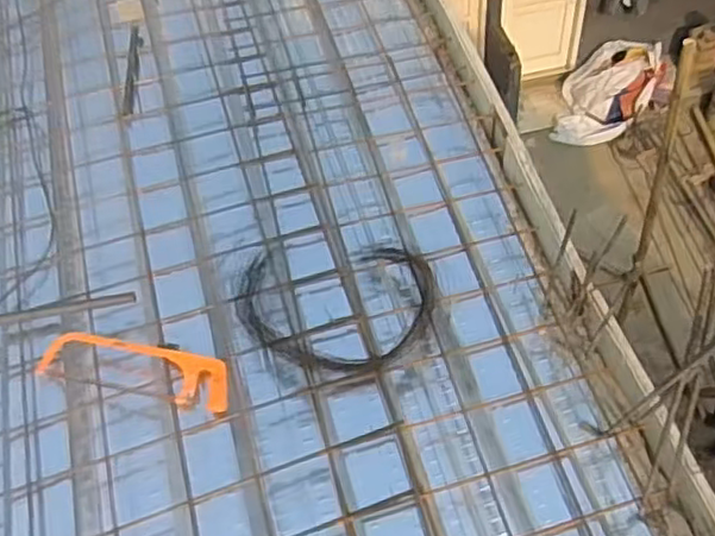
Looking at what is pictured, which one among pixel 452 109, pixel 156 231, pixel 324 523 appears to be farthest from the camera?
pixel 452 109

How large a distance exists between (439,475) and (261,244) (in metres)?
0.782

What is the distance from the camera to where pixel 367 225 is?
2109 mm

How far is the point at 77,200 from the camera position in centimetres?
225.3

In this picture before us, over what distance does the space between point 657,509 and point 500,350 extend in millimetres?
501

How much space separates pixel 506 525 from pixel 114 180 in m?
1.464

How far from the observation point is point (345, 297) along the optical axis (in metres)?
1.933

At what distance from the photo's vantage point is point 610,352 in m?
1.801

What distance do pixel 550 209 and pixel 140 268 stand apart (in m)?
1.094

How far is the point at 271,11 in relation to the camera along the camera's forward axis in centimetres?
279.0

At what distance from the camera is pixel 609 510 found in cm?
158.8

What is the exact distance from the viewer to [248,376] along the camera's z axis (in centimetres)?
187.8

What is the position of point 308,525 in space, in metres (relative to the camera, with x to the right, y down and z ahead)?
(-0.098, 0.545, 1.628)

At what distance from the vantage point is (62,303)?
2.021m

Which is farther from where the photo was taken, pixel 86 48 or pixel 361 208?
pixel 86 48

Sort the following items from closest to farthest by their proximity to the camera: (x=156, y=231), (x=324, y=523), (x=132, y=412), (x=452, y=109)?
(x=324, y=523)
(x=132, y=412)
(x=156, y=231)
(x=452, y=109)

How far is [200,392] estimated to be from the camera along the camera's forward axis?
5.812 ft

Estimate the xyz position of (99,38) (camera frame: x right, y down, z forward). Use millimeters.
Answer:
(-862, -779, 2670)

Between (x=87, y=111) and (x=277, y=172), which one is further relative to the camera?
(x=87, y=111)

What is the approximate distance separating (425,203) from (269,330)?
1.885ft

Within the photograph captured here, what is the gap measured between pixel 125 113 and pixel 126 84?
0.478ft

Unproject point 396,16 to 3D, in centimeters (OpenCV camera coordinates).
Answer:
(14.4, -90.5, 267.8)

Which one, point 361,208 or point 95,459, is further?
point 361,208
